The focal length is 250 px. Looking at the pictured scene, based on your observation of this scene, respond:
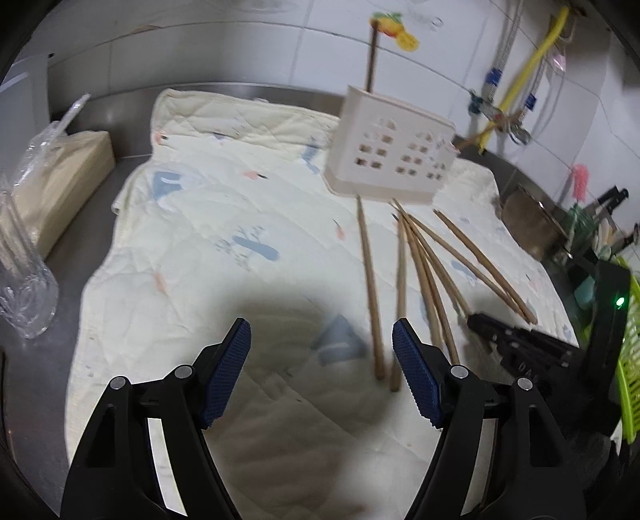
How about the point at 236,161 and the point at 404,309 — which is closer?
the point at 404,309

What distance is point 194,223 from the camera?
8.77 inches

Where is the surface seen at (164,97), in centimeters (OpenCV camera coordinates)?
(-22.8, -23.2, 24.3)

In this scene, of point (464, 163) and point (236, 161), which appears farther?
point (464, 163)

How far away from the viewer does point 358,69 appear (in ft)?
1.056

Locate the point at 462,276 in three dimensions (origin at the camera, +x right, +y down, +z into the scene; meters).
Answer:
(0.175, 0.022, 0.272)

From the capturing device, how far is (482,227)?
1.272 ft

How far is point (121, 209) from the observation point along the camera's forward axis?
185 mm

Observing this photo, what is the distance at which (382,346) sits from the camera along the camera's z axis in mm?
184

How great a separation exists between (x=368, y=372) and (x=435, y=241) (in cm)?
21.4

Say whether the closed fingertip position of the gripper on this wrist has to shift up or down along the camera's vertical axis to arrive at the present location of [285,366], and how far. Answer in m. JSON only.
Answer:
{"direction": "down", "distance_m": 0.039}

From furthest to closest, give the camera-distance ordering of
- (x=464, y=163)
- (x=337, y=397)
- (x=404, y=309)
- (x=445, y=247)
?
(x=464, y=163), (x=445, y=247), (x=404, y=309), (x=337, y=397)

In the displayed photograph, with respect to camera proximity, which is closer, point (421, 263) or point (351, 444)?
point (351, 444)

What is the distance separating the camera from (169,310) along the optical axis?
0.515 ft

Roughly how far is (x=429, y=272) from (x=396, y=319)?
82 mm

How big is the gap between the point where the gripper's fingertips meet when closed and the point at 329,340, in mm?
55

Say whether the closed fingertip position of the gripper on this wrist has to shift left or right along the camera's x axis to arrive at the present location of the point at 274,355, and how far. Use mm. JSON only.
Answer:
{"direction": "left", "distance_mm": 33}

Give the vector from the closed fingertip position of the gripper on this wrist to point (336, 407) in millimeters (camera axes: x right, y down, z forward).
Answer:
(10, 65, 12)

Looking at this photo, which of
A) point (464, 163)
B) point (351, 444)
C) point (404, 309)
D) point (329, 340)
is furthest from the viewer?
point (464, 163)

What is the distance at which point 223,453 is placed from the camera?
0.102 meters

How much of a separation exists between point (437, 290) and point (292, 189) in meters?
0.212

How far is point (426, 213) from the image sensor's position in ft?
1.169

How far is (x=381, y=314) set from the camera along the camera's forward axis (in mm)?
206

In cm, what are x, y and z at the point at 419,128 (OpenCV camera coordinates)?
(12.2, -16.4, 26.3)

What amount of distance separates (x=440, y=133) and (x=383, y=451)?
1.161 feet

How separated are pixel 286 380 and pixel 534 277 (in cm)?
45.5

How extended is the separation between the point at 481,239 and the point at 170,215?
0.450 meters
